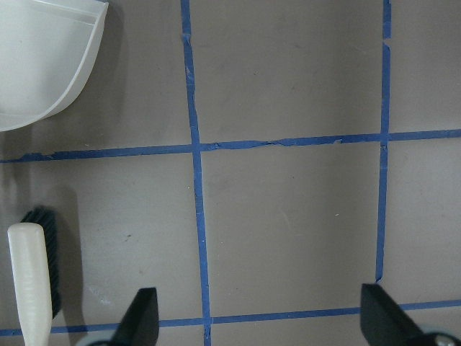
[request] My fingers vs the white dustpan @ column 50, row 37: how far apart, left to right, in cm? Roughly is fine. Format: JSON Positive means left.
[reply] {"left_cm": 22}
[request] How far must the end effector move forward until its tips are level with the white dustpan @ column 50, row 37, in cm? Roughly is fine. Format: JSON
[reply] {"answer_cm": 25}
